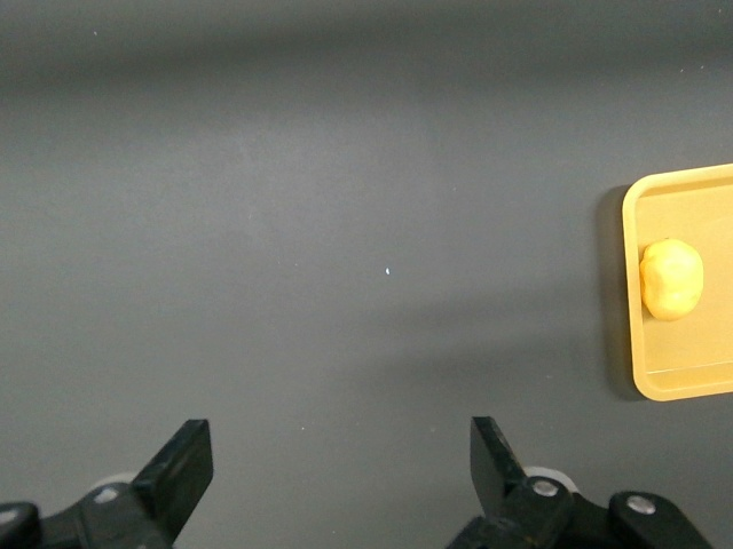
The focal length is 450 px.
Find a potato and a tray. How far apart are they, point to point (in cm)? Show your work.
Potato: at (670, 278), depth ≈ 47.6 cm
Tray: at (641, 219), depth ≈ 51.5 cm
Difference in the image plane ≈ 7.0 cm
Depth difference = 51.5 - 47.6 = 3.9 cm
Straight-line distance = √(difference in the image plane² + depth difference²) = √(7.0² + 3.9²) = 8.0 cm
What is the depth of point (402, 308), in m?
0.533
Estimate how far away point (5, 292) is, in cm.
52.4
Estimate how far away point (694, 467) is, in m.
0.563
